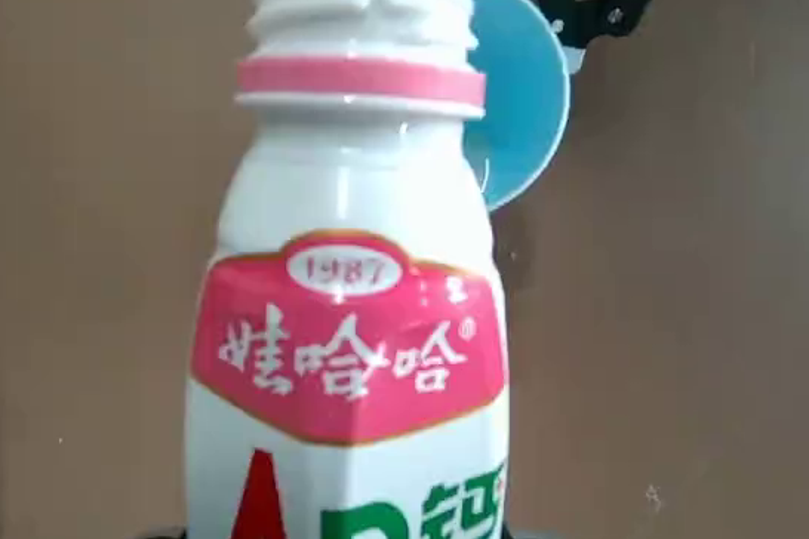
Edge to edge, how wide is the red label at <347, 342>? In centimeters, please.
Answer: 2.7 cm
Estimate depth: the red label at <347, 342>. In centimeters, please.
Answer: 7.3 cm
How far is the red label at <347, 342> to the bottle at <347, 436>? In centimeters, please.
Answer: 1.2 cm
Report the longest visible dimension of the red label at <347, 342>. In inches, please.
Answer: 1.8 in
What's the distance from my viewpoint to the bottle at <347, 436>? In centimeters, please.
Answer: 7.4 cm
